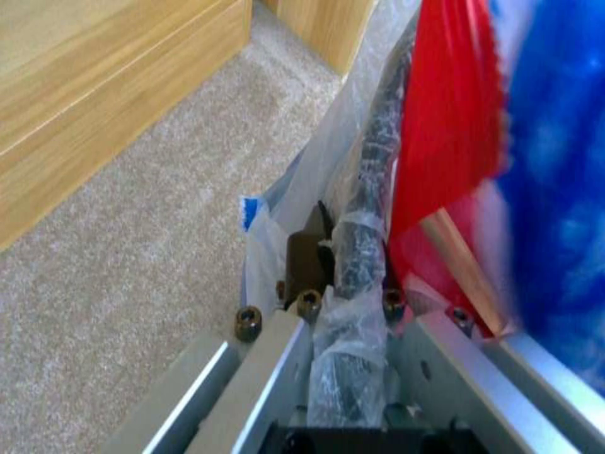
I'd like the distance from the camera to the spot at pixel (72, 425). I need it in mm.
around 307mm
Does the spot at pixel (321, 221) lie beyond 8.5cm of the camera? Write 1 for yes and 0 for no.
1
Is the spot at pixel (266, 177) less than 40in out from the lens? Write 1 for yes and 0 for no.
1
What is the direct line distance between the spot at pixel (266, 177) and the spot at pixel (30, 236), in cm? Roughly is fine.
around 29cm
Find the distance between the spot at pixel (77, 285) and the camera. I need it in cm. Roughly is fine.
around 35cm
